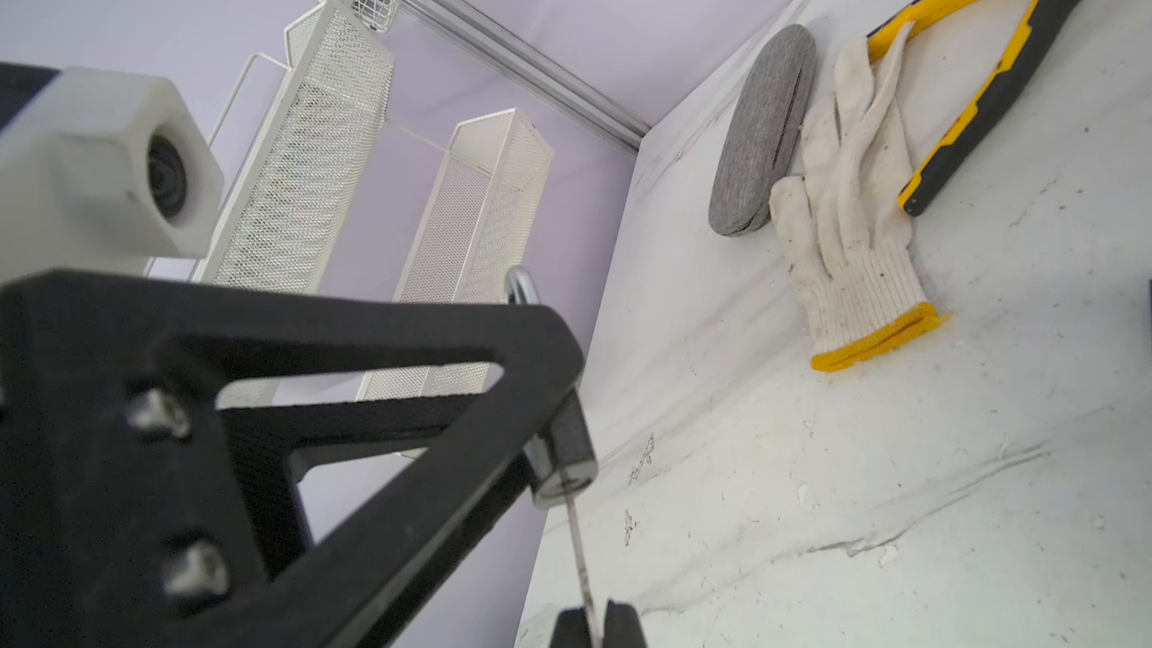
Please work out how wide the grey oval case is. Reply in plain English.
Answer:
The width of the grey oval case is 2.1 inches.
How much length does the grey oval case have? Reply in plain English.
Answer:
Tip to tip, the grey oval case measures about 6.3 inches.
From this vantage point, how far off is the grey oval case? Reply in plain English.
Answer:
Relative to the camera, the grey oval case sits at a depth of 14.6 inches.
